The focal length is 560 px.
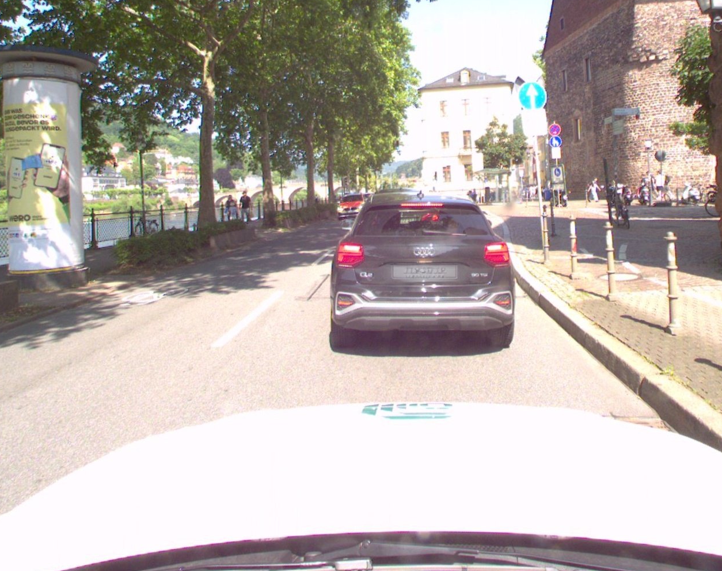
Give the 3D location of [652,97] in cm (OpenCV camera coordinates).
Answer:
(2014, -1272, 3571)

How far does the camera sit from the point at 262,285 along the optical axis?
960 cm

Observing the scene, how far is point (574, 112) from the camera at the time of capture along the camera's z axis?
4589 cm

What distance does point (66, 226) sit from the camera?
418 inches

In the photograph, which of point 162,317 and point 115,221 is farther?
point 115,221

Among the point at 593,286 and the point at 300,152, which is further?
the point at 300,152

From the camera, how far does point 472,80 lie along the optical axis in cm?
6521

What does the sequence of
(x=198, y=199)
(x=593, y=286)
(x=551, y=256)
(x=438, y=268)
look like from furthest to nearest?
(x=198, y=199)
(x=551, y=256)
(x=593, y=286)
(x=438, y=268)

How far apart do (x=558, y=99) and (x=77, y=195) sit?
47790mm

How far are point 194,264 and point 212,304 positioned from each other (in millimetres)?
6319

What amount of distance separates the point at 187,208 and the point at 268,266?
48.9 ft

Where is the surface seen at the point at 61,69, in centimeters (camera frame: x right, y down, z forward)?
(-546, -392, 1011)

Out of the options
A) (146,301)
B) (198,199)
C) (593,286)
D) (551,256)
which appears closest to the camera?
(593,286)

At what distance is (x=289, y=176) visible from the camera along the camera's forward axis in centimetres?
4935

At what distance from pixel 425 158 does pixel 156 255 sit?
2265 inches

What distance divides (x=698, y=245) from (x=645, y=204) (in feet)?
66.7

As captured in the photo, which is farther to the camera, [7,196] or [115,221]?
[115,221]

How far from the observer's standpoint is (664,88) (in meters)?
35.1

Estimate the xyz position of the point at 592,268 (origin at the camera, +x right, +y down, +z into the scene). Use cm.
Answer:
(368, -28, 868)

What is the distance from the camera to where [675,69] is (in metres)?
17.7

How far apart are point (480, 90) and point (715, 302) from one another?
2525 inches

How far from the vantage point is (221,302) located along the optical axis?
844 centimetres

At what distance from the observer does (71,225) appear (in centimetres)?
1073
